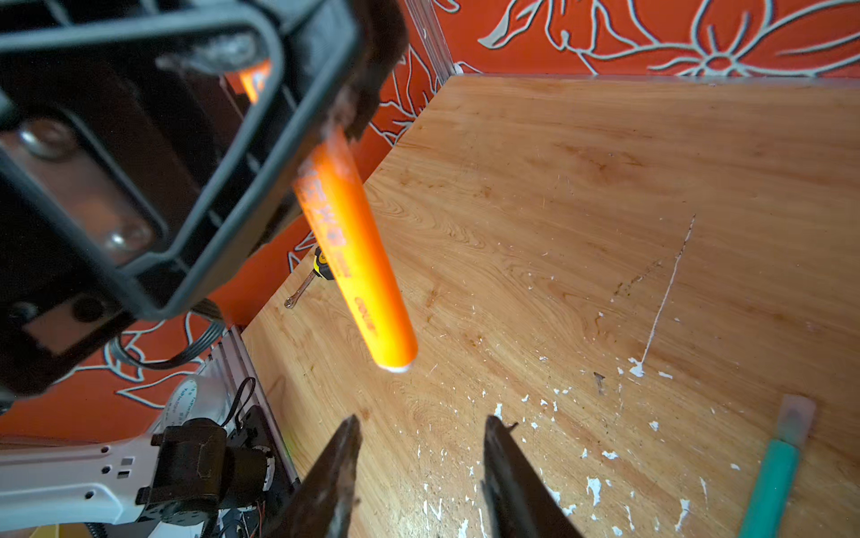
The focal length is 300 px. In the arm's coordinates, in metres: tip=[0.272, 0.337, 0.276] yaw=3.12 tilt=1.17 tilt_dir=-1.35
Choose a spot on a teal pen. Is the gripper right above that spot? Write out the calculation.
Teal pen: at (757, 518)
Spot straight below the gripper: (551, 474)
Offset right in the picture ≈ 0.130 m
Offset up in the picture ≈ -0.027 m
Picture right, in the arm's axes = (cos(yaw), sin(yaw)) = (cos(3.12), sin(3.12)) = (-1.000, 0.022)
Picture up, in the arm's axes = (-sin(yaw), cos(yaw)) = (-0.022, -1.000)
Move = offset right × picture right + offset up × picture up = 0.130 × (-1.000, 0.022) + (-0.027) × (-0.022, -1.000) = (-0.129, 0.030) m
Target = tip + move = (0.272, 0.337) + (-0.129, 0.030) = (0.143, 0.367) m
Distance to move = √((-0.129)² + 0.030²) = 0.132 m
Lined up (within 0.02 m)? 0.132 ≥ 0.02, so no
